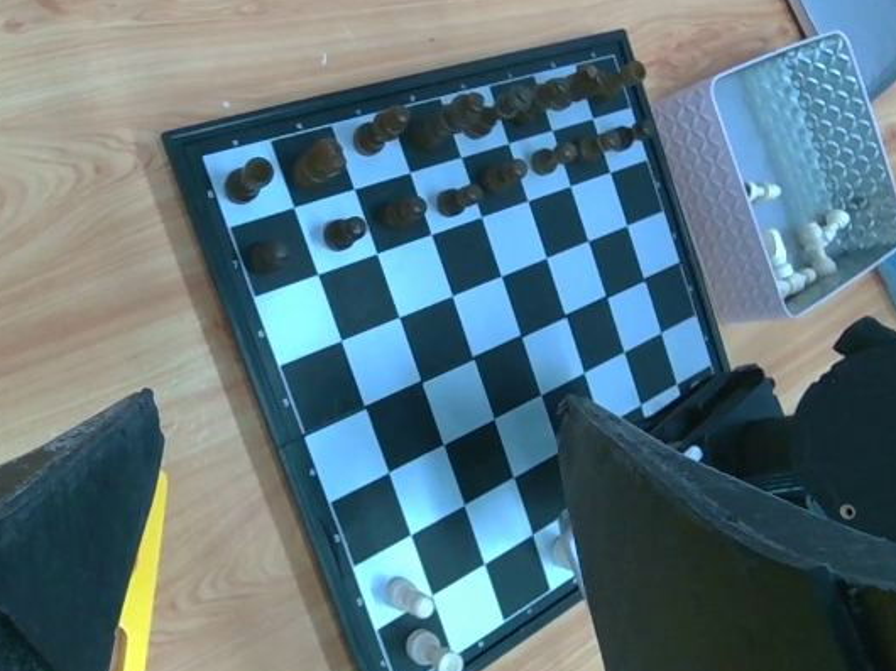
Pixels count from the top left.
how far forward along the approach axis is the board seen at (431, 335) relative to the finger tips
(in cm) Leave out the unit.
16.3
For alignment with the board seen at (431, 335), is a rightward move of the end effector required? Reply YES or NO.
YES.
